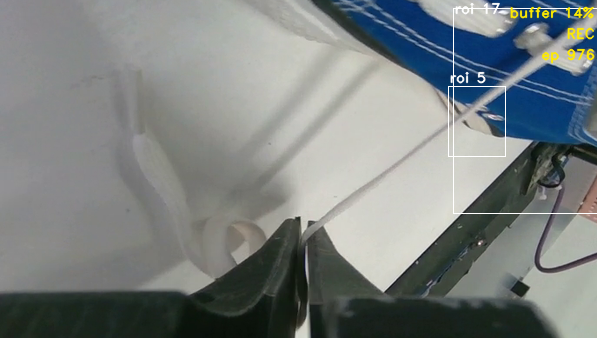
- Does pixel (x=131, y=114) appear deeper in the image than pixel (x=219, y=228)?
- No
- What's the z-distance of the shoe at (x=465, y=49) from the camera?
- 10.6 centimetres
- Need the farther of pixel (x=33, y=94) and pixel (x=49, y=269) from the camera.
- Pixel (x=49, y=269)
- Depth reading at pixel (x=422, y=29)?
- 9.8 centimetres
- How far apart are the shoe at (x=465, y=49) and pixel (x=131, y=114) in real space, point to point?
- 9.4 centimetres
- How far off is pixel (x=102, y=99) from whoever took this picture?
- 9.8 centimetres
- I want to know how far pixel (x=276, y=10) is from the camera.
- 10.8 centimetres
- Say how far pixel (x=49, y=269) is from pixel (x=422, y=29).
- 12.4 centimetres
